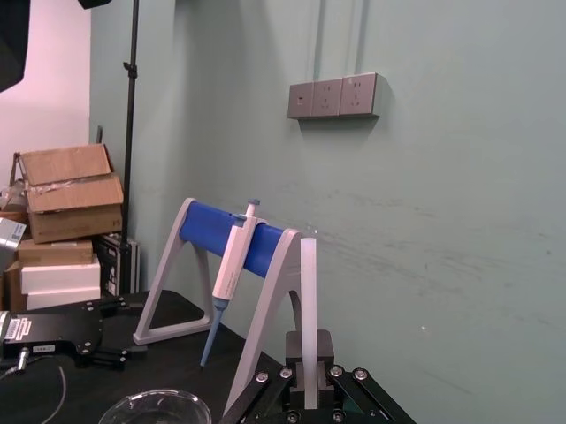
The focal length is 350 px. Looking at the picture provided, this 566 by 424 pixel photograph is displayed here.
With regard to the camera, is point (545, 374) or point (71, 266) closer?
point (545, 374)

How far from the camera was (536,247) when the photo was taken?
56.9cm

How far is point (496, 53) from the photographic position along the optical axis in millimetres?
606

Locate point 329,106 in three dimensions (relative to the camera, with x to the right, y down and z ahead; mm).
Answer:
(101, -263, 821)

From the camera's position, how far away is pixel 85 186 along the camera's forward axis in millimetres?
1675

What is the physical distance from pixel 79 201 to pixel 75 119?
898 millimetres

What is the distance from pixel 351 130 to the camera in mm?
822

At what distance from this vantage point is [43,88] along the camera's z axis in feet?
6.92

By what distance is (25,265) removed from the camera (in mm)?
1556

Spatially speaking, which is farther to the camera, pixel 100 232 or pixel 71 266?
pixel 100 232

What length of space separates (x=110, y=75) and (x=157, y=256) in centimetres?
115.3

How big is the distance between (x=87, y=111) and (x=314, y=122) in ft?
6.56

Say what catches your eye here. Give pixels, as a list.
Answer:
- rod (309, 292)

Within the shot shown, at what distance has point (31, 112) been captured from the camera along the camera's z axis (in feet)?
6.89

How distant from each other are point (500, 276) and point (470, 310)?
86 millimetres

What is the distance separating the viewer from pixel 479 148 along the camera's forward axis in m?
0.63

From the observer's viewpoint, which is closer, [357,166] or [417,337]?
[417,337]

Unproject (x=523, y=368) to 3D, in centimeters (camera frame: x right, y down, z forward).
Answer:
(40.2, 25.7, 58.4)
